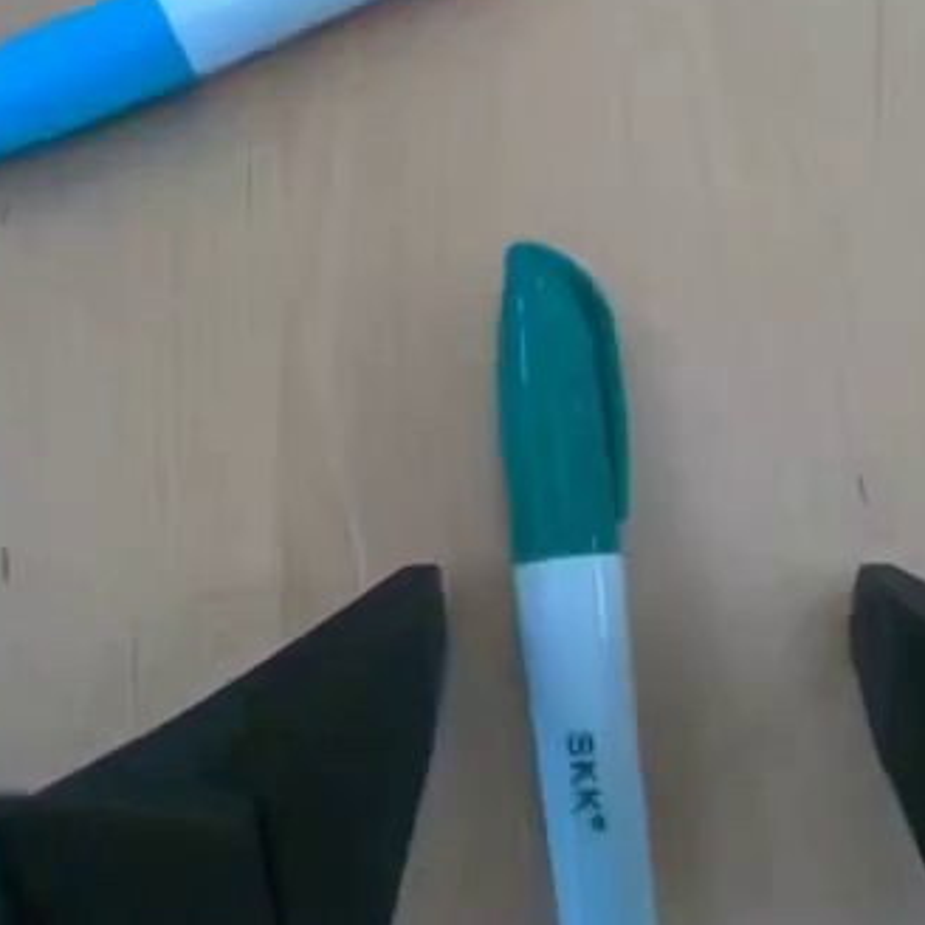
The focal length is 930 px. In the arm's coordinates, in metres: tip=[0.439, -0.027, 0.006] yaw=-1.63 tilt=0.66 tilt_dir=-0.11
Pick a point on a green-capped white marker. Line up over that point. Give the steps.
Green-capped white marker: pixel (568, 525)
Going straight down, the gripper lands at: (632, 622)
Error right in the image ≈ -0.009 m
Error up in the image ≈ 0.009 m
Image right, in the arm's axes = (cos(yaw), sin(yaw)) = (cos(-1.63), sin(-1.63)) = (-0.059, -0.998)
Image up, in the arm's axes = (-sin(yaw), cos(yaw)) = (0.998, -0.059)
Move = error right × image right + error up × image up = -0.009 × (-0.059, -0.998) + 0.009 × (0.998, -0.059) = (0.010, 0.008) m
New position = tip + move = (0.439, -0.027) + (0.010, 0.008) = (0.449, -0.019) m
Length of the move = √(0.010² + 0.008²) = 0.013 m
Lined up before moving (within 0.02 m)? 0.013 < 0.02, so yes
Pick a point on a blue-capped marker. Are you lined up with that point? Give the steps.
Blue-capped marker: pixel (128, 63)
Going straight down, the gripper lands at: (632, 622)
Error right in the image ≈ -0.062 m
Error up in the image ≈ 0.064 m
Image right, in the arm's axes = (cos(yaw), sin(yaw)) = (cos(-1.63), sin(-1.63)) = (-0.059, -0.998)
Image up, in the arm's axes = (-sin(yaw), cos(yaw)) = (0.998, -0.059)
Move = error right × image right + error up × image up = -0.062 × (-0.059, -0.998) + 0.064 × (0.998, -0.059) = (0.068, 0.058) m
New position = tip + move = (0.439, -0.027) + (0.068, 0.058) = (0.507, 0.031) m
Length of the move = √(0.068² + 0.058²) = 0.089 m
Lined up (within 0.02 m)? 0.089 ≥ 0.02, so no
